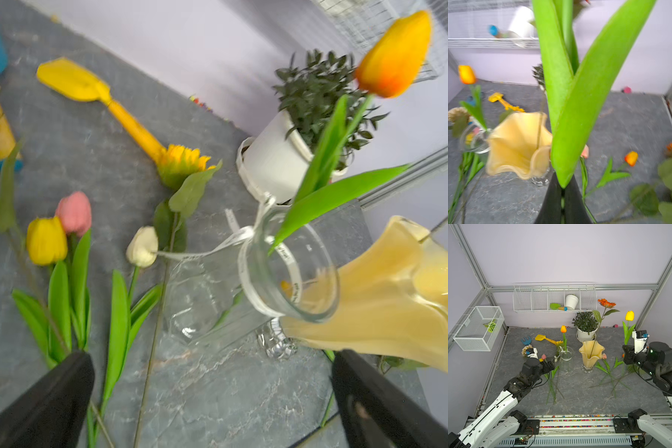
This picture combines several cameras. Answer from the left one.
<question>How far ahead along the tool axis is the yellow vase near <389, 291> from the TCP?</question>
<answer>0.111 meters</answer>
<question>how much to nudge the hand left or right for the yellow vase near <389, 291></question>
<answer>0.162 meters right</answer>
